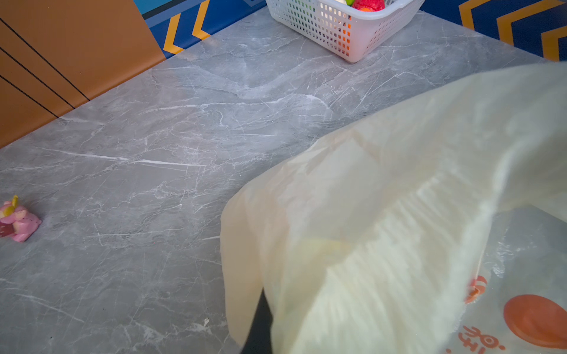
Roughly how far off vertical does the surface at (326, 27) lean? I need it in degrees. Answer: ~15°.
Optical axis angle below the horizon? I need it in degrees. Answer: ~63°.
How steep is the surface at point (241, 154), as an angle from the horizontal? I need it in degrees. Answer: ~0°.
